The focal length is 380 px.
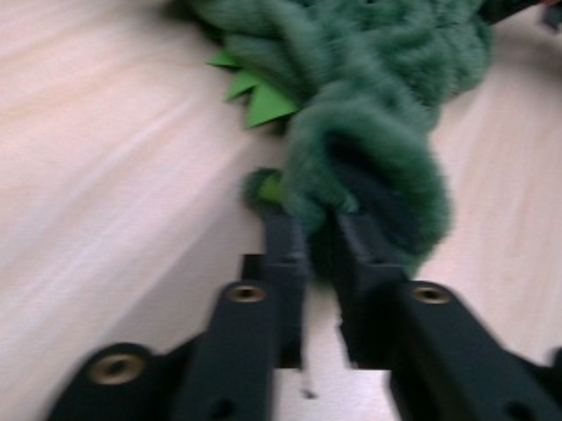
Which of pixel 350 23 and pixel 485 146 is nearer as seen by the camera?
pixel 350 23

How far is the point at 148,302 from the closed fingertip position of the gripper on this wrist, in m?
0.056

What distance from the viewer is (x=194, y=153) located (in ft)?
0.497

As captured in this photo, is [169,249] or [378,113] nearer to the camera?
[378,113]

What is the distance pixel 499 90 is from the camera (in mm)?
248

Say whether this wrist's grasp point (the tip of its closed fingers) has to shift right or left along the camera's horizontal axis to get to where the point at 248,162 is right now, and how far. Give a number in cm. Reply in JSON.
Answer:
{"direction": "left", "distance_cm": 2.3}

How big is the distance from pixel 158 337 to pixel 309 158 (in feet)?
0.230

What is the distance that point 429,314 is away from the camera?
0.064m

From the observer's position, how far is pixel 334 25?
5.58 inches

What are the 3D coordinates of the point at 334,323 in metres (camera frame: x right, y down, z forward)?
(0.019, 0.039, 0.133)

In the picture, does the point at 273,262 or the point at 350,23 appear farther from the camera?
the point at 350,23

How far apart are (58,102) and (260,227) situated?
9.1 centimetres

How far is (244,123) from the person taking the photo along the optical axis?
168 millimetres

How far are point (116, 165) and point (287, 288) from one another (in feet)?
0.308

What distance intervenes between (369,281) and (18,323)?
98mm

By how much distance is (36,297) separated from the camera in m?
0.110

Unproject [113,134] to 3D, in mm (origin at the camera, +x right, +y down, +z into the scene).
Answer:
(-64, -29, 145)

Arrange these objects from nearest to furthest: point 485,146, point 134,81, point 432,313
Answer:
point 432,313, point 134,81, point 485,146

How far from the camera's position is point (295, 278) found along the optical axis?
0.075 m

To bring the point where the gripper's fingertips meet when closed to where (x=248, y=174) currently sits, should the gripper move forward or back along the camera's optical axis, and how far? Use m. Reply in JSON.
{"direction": "forward", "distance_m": 0.041}

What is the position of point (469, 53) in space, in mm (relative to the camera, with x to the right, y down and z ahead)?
(93, -77, 187)

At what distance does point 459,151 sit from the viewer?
20.3 centimetres

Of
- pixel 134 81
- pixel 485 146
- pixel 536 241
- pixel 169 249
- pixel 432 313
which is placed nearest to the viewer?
pixel 432 313

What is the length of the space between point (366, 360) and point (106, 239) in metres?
0.091

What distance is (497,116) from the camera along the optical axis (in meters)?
0.233

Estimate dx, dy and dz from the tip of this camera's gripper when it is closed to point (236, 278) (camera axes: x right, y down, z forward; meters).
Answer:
(-0.025, 0.016, 0.018)
